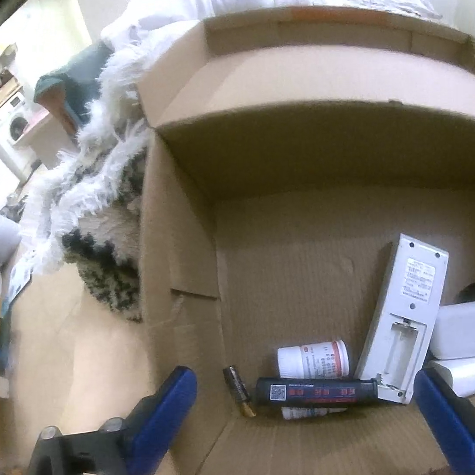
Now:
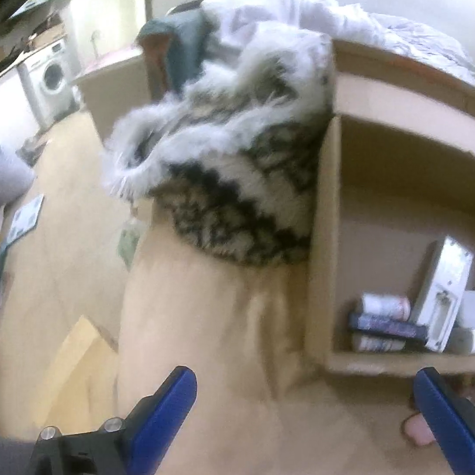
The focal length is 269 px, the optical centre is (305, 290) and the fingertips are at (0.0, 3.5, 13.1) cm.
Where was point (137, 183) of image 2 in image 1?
[49, 259]
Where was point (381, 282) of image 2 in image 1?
[310, 323]
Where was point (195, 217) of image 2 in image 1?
[99, 283]
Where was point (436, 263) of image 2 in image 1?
[388, 280]
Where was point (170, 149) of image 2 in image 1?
[59, 219]
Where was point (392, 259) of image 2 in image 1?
[325, 284]
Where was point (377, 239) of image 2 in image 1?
[299, 261]
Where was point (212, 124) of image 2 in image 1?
[91, 176]
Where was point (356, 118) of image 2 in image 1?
[183, 122]
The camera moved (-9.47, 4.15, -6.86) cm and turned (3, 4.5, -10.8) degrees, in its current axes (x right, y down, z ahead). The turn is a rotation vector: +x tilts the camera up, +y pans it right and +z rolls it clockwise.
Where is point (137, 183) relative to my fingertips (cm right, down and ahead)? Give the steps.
Match in image 1: (49, 259)
Lens distortion: too large to triangulate
Estimated depth ≈ 23.9 cm
Right of the camera ≈ -18.7 cm
Down from the camera ≈ -11.8 cm
Offset = (right, down, depth) - fingertips = (-18.7, -11.8, 23.9) - (0.0, 3.5, 13.1) = (-18.7, -15.3, 10.8) cm
Would the fingertips close on that exact spot? no
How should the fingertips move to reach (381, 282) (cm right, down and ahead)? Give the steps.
Match in image 1: (310, 323)
Lens distortion: small
With the camera's turn undone = (310, 323) rotated by (-3, -4.5, 10.8) degrees = (281, 336)
Shift in x = 281 - 381 = -100 px
Pixels from centre = 281 - 305 = -24 px
Depth = (focal length · move right - pixels from centre · move ahead) / shift = (269 · (-9.47) - (-24) · (-6.86)) / (-100) = (-2547.43 - 164.64) / (-100) = -2712.07 / (-100) = 27.1 cm
Right of the camera ≈ 7.9 cm
Down from the camera ≈ -0.8 cm
Offset = (right, down, depth) - fingertips = (7.9, -0.8, 27.1) - (0.0, 3.5, 13.1) = (7.9, -4.3, 14.0) cm
Would the fingertips close on that exact spot? no
